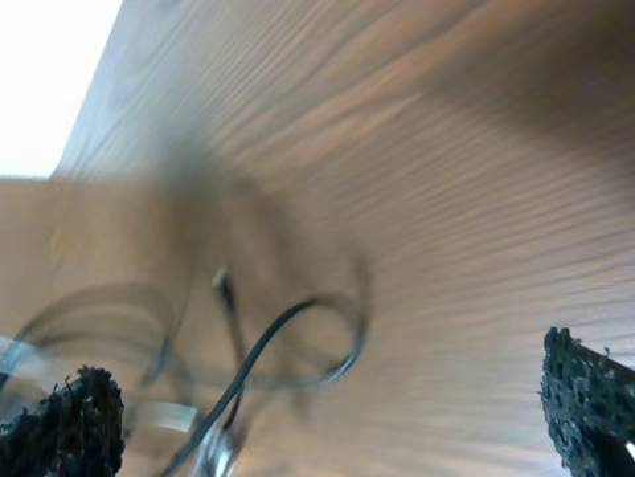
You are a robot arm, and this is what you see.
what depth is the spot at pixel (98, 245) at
about 65.7 cm
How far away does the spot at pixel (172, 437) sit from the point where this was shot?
about 45.2 cm
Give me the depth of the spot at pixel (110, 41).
about 56.8 cm
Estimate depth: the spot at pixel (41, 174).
about 94.1 cm
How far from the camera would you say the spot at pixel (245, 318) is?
about 32.2 cm
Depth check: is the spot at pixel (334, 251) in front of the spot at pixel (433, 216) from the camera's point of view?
nope
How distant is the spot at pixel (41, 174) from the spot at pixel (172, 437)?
about 75.9 cm
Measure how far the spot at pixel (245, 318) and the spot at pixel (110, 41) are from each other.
about 46.4 cm
